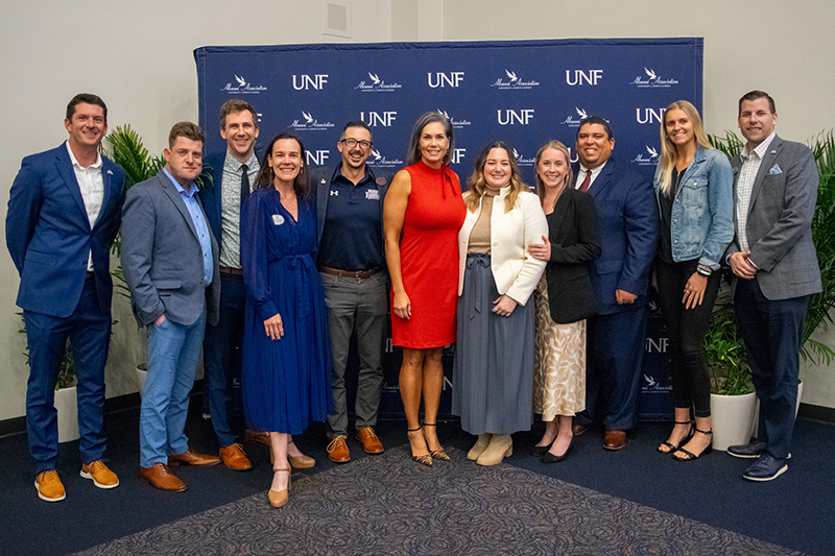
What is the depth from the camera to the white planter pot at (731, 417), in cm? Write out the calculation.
Edges: (725, 395), (725, 450)
Real size across the view ≈ 29.7 cm
Size in the image = 450 - 395 = 55 px
Focal length ≈ 670 px
Depth = focal length · real size / size in the image = 670 · 29.7 / 55 = 361.8 cm
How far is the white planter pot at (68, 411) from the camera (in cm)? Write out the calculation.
Edges: (64, 388), (68, 442)
Real size across the view ≈ 30.6 cm
Size in the image = √((68 - 64)² + (442 - 388)²) = 54 px
Depth = focal length · real size / size in the image = 670 · 30.6 / 54 = 379.7 cm
